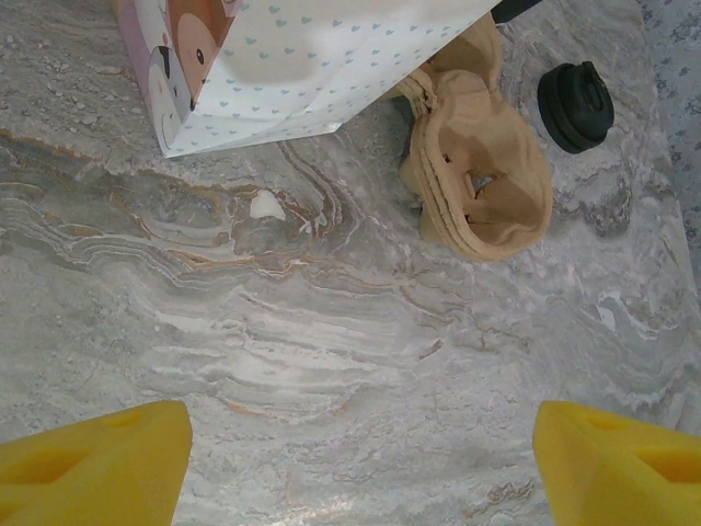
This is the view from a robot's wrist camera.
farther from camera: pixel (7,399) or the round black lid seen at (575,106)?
The round black lid seen at (575,106).
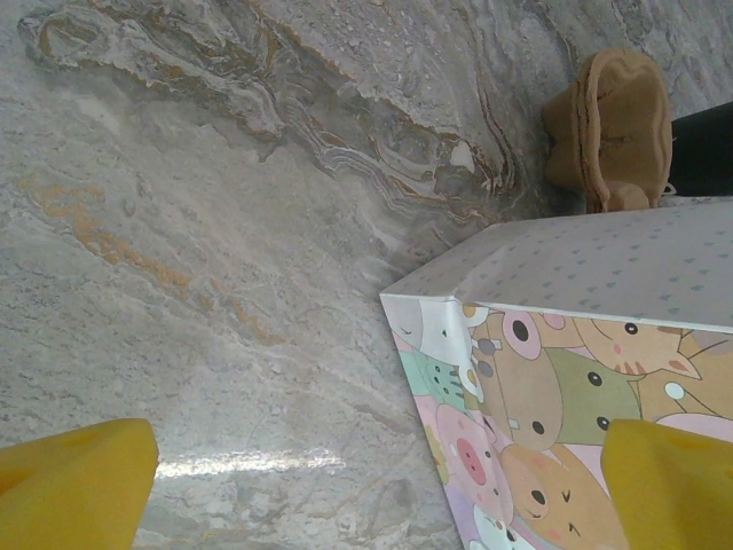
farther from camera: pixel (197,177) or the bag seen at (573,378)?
Pixel (197,177).
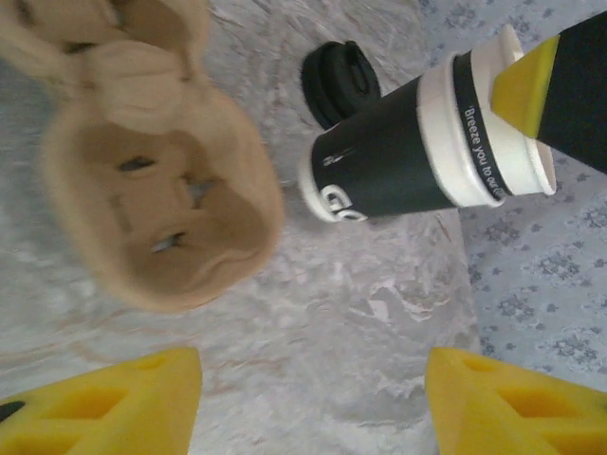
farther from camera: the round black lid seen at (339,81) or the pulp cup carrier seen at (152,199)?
The round black lid.
